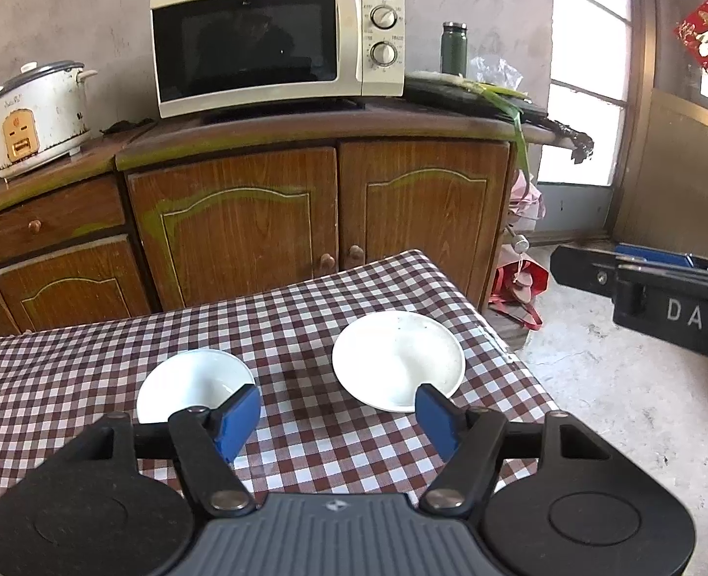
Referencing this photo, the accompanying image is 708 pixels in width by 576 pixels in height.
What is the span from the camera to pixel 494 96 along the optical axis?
0.613 metres

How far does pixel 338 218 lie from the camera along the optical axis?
2.198 feet

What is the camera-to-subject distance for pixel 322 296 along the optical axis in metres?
0.582

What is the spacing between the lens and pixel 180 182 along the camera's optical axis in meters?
0.548

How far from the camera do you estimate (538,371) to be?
40.14 inches

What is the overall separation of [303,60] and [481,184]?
0.430 m

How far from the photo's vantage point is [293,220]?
647 millimetres

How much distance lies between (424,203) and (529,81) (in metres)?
0.894

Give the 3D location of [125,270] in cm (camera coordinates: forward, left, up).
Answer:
(60.7, 44.2, 4.0)

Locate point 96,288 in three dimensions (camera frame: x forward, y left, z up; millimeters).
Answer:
(601, 518, 6)

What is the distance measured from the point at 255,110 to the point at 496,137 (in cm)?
47.4

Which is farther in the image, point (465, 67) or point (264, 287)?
point (465, 67)

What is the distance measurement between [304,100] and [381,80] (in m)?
0.150

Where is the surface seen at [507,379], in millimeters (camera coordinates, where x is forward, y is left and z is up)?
(425, -196, -115)

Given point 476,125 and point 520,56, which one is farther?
point 520,56

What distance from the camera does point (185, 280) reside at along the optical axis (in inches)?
25.45

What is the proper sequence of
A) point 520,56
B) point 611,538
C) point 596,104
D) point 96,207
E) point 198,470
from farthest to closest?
point 596,104 > point 520,56 > point 96,207 > point 198,470 > point 611,538

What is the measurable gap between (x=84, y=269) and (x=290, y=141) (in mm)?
470

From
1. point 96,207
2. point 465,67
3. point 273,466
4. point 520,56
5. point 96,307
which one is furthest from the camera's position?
point 520,56

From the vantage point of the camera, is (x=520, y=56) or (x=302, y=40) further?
(x=520, y=56)

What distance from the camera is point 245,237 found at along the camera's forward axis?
2.089ft

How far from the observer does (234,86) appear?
0.553 m

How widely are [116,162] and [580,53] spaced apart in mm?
1913
